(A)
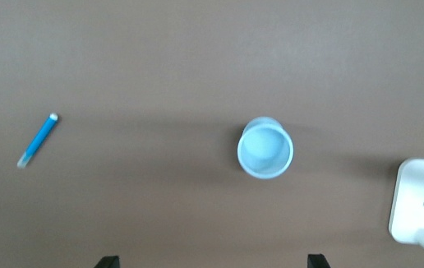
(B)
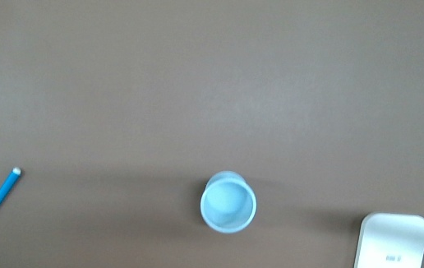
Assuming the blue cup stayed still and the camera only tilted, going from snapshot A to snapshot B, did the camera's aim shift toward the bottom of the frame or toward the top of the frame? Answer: Toward the top of the frame.
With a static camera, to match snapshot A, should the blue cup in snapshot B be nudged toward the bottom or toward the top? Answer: Toward the top.
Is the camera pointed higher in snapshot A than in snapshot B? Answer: No.
